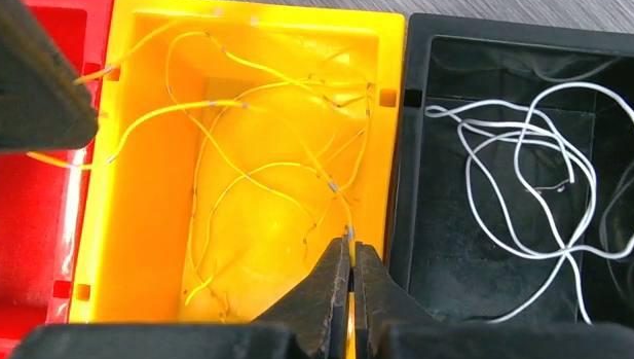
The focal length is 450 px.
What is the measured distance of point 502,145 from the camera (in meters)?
0.236

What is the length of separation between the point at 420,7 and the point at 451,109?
6.4cm

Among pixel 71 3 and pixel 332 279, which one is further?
pixel 71 3

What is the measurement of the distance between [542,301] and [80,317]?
218 mm

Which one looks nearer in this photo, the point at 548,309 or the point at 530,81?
the point at 530,81

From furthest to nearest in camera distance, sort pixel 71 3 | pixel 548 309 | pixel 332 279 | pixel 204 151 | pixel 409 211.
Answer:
1. pixel 204 151
2. pixel 548 309
3. pixel 71 3
4. pixel 409 211
5. pixel 332 279

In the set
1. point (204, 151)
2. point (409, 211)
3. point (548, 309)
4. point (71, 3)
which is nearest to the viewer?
point (409, 211)

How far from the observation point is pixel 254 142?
256mm

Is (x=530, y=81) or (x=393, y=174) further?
(x=530, y=81)

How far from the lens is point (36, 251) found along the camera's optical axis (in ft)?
0.883

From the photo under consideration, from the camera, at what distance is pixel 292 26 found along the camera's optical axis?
182 mm

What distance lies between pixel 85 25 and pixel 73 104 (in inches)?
3.14

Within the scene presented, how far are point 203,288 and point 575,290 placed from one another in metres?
0.204

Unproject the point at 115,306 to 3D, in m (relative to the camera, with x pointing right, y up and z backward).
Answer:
(-0.084, -0.053, -0.191)

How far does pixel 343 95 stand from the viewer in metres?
0.242

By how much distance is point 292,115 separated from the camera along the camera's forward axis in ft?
0.834

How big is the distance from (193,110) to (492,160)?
0.165m

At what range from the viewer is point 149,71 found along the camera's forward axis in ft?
0.666

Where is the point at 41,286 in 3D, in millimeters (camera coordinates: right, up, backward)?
(-157, -62, -267)

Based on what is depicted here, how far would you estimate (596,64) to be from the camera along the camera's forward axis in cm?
17.3

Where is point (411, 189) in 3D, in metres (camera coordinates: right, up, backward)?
(0.036, -0.004, -0.167)

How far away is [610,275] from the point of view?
0.636ft

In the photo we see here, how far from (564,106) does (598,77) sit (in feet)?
0.154
